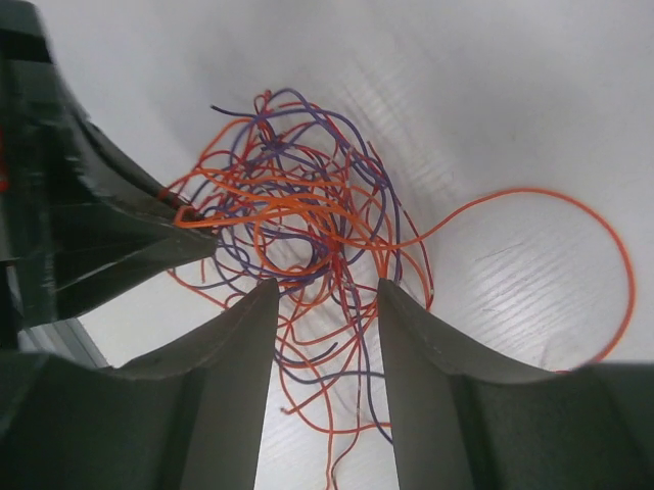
### Is the point at (413, 428) at less than 2 inches from the camera?
A. Yes
B. No
B.

### Tell me the distance between the camera and the knot at (297, 226).
A. 9 inches
B. 5 inches
A.

### the depth at the point at (284, 18)?
A. 34 inches
B. 8 inches
C. 21 inches
D. 13 inches
B.

### is the point at (637, 276) further away than 3.8 inches from cam
A. No
B. Yes
B.

### The point at (248, 224) — depth?
A. 52 inches
B. 29 inches
C. 17 inches
D. 9 inches
D.

### Looking at this photo, what's the depth of the point at (77, 164)?
A. 5 inches
B. 2 inches
C. 3 inches
A.

